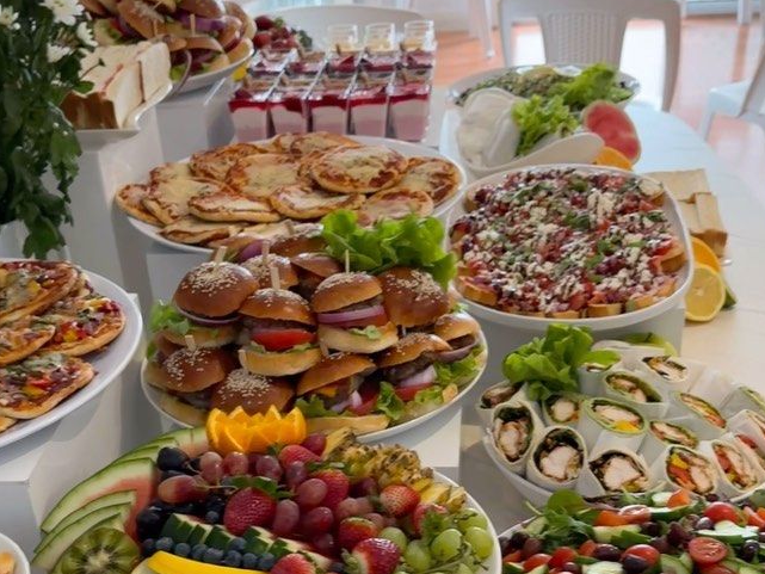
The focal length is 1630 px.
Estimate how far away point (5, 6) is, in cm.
145.9
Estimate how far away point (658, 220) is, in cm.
179.6
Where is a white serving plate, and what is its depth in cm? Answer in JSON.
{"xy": [263, 143], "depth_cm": 198.2}
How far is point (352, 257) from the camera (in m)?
1.49
